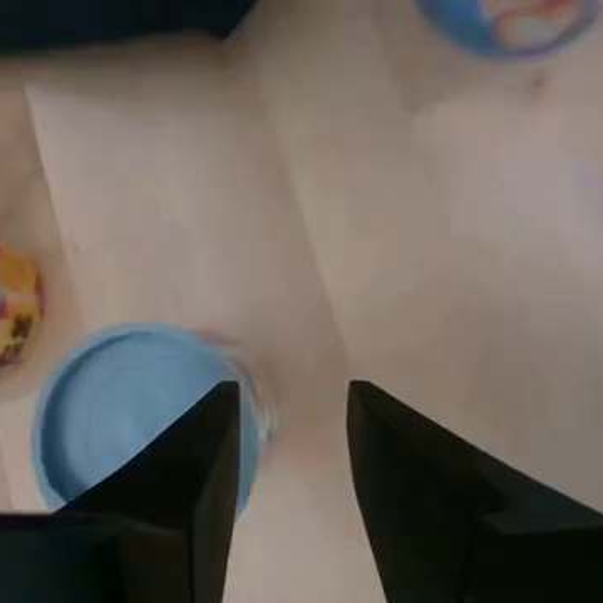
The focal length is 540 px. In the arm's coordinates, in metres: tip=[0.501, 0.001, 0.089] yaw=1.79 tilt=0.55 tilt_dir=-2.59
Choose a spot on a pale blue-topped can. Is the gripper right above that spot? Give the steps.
Pale blue-topped can: at (506, 27)
Spot straight below the gripper: (319, 401)
Offset right in the picture ≈ 0.066 m
Offset up in the picture ≈ 0.117 m
Picture right, in the arm's axes = (cos(yaw), sin(yaw)) = (cos(1.79), sin(1.79)) = (-0.217, 0.976)
Picture up, in the arm's axes = (-sin(yaw), cos(yaw)) = (-0.976, -0.217)
Move = offset right × picture right + offset up × picture up = 0.066 × (-0.217, 0.976) + 0.117 × (-0.976, -0.217) = (-0.129, 0.039) m
Target = tip + move = (0.501, 0.001) + (-0.129, 0.039) = (0.372, 0.040) m
Distance to move = √((-0.129)² + 0.039²) = 0.135 m
Lined up (within 0.02 m)? 0.135 ≥ 0.02, so no
